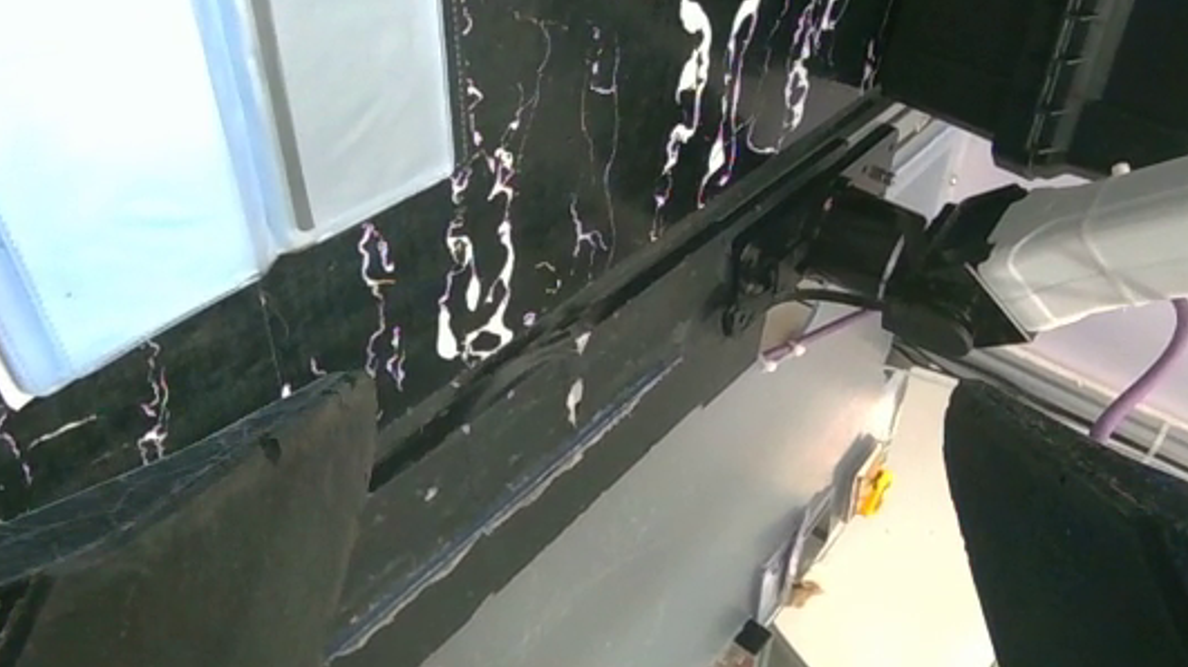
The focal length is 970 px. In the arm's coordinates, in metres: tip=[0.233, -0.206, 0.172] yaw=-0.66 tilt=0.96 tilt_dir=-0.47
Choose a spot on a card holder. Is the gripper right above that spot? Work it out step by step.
Card holder: pixel (151, 95)
Spot straight below the gripper: (120, 97)
Gap right in the picture: about 0.007 m
Gap up in the picture: about -0.002 m
Picture right, in the arm's axes = (cos(yaw), sin(yaw)) = (cos(-0.66), sin(-0.66)) = (0.790, -0.613)
Picture up, in the arm's axes = (-sin(yaw), cos(yaw)) = (0.613, 0.790)
Move = gap right * picture right + gap up * picture up = 0.007 * (0.790, -0.613) + (-0.002) * (0.613, 0.790) = (0.004, -0.006) m
Goal = tip + move = (0.233, -0.206) + (0.004, -0.006) = (0.237, -0.212) m
Distance to move = sqrt(0.004^2 + (-0.006)^2) = 0.007 m
Lined up (within 0.02 m)? 0.007 < 0.02, so yes
